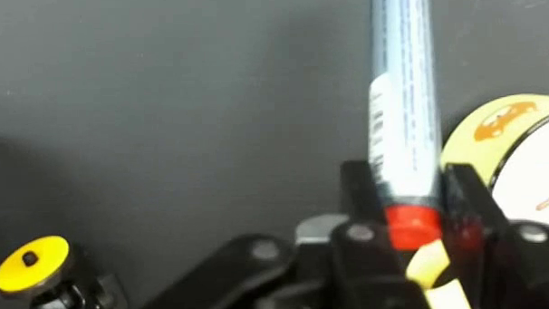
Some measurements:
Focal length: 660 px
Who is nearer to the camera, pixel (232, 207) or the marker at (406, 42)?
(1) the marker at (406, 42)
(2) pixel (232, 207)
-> 1
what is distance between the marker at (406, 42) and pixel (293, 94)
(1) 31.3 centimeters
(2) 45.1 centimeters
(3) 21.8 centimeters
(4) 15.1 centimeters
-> 4
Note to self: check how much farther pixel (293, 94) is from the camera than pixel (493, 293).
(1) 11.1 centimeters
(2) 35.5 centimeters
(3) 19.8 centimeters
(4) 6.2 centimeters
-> 3
